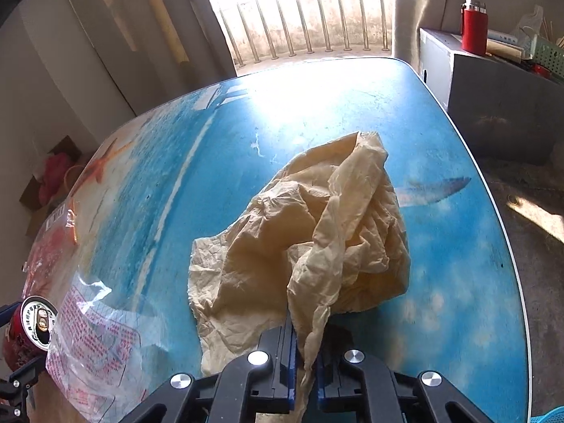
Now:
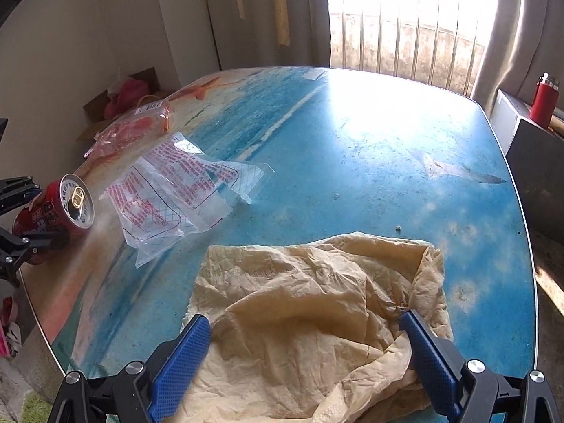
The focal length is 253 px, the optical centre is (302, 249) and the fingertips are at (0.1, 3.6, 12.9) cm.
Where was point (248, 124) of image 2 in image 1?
[141, 215]
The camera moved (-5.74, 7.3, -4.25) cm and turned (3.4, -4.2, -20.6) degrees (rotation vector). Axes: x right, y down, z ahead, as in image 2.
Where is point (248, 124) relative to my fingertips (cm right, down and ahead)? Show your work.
Match in image 1: (141, 215)
Lens distortion: too large to triangulate
Estimated depth: about 25.8 cm
Right of the camera: about -6.2 cm
Down from the camera: about -14.2 cm
From the fingertips = (right, down, depth) - fingertips = (-6.2, -14.2, 25.8) - (0.1, 3.6, 12.9) = (-6.3, -17.8, 12.9) cm
Between the fingers? no
